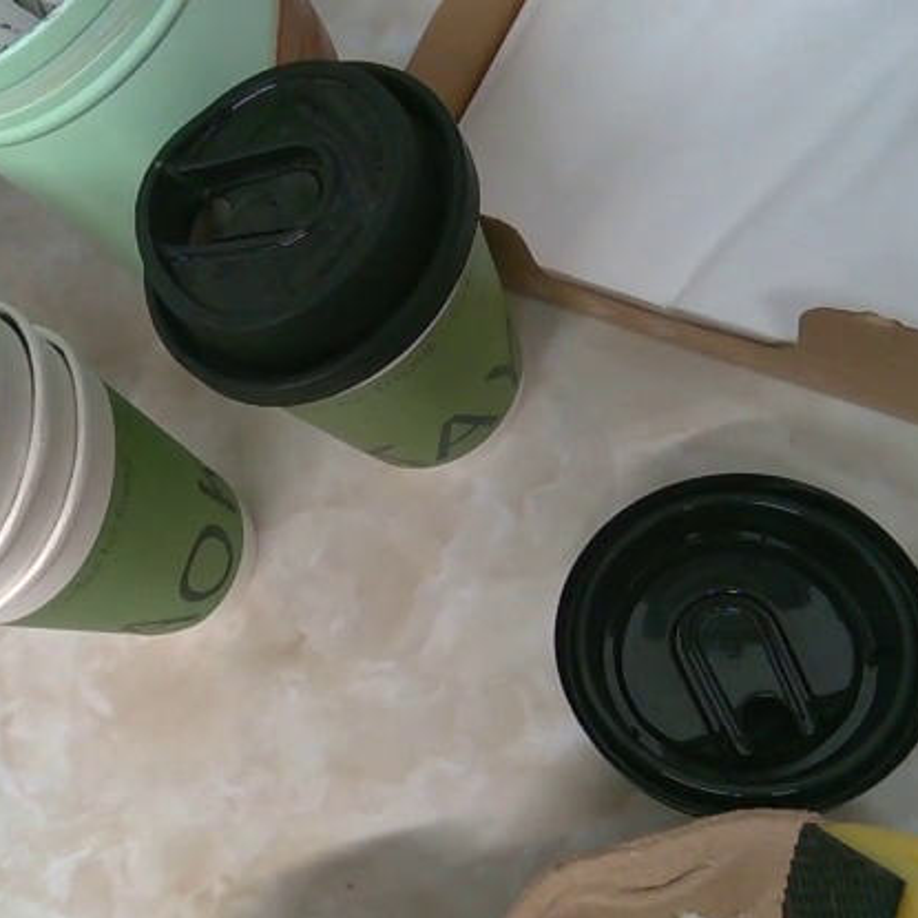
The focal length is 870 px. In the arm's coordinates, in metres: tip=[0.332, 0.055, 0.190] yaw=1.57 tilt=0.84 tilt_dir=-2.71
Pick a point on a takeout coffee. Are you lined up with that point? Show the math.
Takeout coffee: at (321, 244)
Where the gripper would land if lowered vertically: (630, 825)
Offset right in the image ≈ -0.036 m
Offset up in the image ≈ 0.126 m
Image right, in the arm's axes = (cos(yaw), sin(yaw)) = (cos(1.57), sin(1.57)) = (0.001, 1.000)
Image up, in the arm's axes = (-sin(yaw), cos(yaw)) = (-1.000, 0.001)
Move = offset right × image right + offset up × image up = -0.036 × (0.001, 1.000) + 0.126 × (-1.000, 0.001) = (-0.126, -0.036) m
Target = tip + move = (0.332, 0.055) + (-0.126, -0.036) = (0.206, 0.019) m
Distance to move = √((-0.126)² + (-0.036)²) = 0.131 m
Lined up (within 0.02 m)? 0.131 ≥ 0.02, so no
